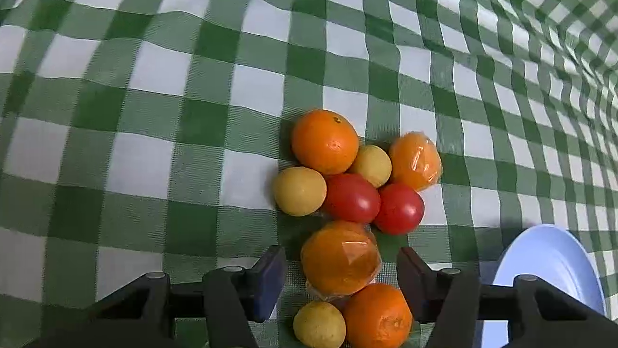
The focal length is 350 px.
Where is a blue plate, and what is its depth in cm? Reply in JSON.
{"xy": [546, 251], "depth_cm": 27.4}
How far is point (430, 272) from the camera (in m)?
0.105
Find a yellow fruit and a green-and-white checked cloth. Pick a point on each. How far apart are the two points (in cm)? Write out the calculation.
Yellow fruit: pixel (299, 187), depth ≈ 18.6 cm
Green-and-white checked cloth: pixel (533, 11), depth ≈ 45.4 cm
Offset across the image ≈ 41.0 cm
Depth offset = 45.4 - 18.6 = 26.8 cm
Straight-line distance = √(offset across the image² + depth offset²) = √(41.0² + 26.8²) = 49.0 cm
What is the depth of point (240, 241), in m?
0.177
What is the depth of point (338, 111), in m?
0.237
